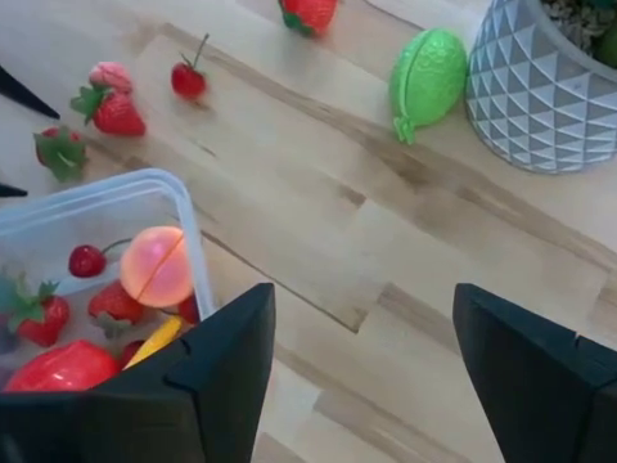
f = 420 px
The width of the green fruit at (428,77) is 4.9 cm.
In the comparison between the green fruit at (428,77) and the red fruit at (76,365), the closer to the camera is the red fruit.
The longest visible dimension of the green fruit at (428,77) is 7.7 cm.
